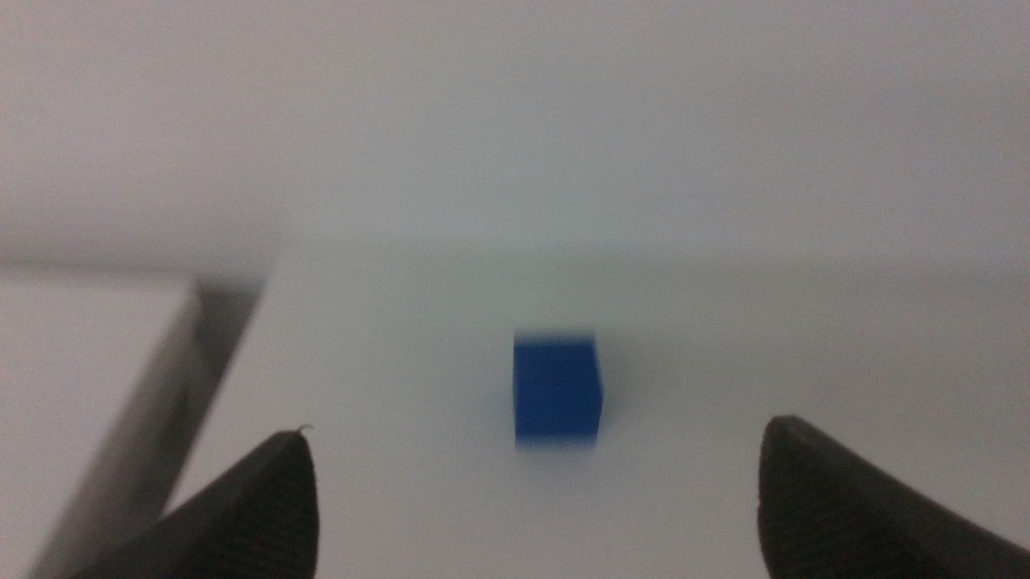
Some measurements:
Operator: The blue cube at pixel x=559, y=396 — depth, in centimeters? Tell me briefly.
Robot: The blue cube at pixel x=559, y=396 lies at roughly 41.5 centimeters from the camera.
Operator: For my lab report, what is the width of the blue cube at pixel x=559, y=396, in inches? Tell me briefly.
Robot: The blue cube at pixel x=559, y=396 measures 2.0 inches across.
